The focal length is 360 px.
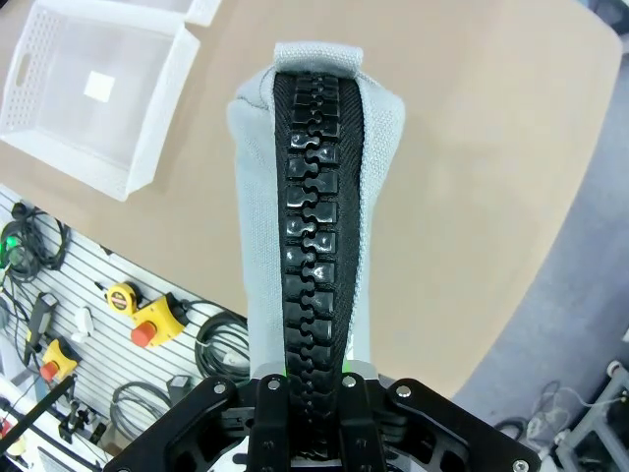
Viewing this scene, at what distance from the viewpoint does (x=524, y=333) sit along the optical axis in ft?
4.504

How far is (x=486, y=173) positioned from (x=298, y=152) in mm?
368

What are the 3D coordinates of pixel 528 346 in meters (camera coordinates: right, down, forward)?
(0.975, 0.469, 1.388)

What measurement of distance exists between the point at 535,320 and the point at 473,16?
4.654ft

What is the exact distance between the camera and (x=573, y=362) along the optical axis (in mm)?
1389

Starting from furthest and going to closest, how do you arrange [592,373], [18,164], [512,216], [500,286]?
1. [592,373]
2. [18,164]
3. [500,286]
4. [512,216]

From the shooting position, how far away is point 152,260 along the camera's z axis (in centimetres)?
46.8

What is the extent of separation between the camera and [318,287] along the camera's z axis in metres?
0.094

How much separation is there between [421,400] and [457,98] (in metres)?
0.372

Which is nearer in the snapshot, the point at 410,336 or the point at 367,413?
the point at 367,413

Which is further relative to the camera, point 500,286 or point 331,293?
point 500,286

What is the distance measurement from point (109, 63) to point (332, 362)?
1.638 feet

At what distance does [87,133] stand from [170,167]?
0.153 m

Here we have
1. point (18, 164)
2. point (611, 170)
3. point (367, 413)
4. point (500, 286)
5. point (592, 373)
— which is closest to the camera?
point (367, 413)

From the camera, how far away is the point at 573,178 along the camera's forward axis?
1.224 ft

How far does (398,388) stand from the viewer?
0.328 feet

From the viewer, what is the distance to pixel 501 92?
35.8 cm

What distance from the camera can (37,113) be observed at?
41.6 centimetres

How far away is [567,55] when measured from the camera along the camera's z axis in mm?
328

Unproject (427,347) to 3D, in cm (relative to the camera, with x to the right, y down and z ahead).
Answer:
(15.4, 14.2, 46.1)

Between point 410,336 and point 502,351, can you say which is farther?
point 502,351

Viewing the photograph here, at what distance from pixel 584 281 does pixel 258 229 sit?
66.42 inches

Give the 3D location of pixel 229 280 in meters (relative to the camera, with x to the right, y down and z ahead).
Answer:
(-0.113, 0.049, 0.463)
